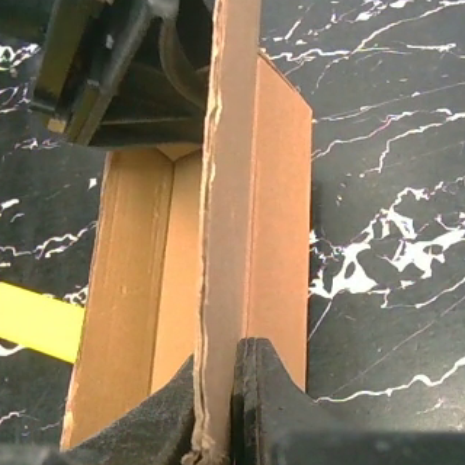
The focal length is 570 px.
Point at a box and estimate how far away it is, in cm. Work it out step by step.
Position in the image: (180, 265)
Endpoints: (93, 257), (306, 292)
Apparent size = sqrt((306 - 93)^2 + (292 - 257)^2) = 216 px
Actual size: about 10.2 cm
Depth = focal length * actual size / apparent size = 570 * 10.2 / 216 = 26.9 cm
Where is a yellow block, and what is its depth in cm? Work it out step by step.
Position in the image: (38, 323)
Endpoints: (24, 346), (42, 296)
Apparent size = sqrt((42 - 24)^2 + (346 - 296)^2) = 53 px
Actual size: about 2.9 cm
Depth = focal length * actual size / apparent size = 570 * 2.9 / 53 = 31.2 cm
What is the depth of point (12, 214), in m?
0.36
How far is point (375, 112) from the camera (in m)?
0.33
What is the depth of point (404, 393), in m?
0.27
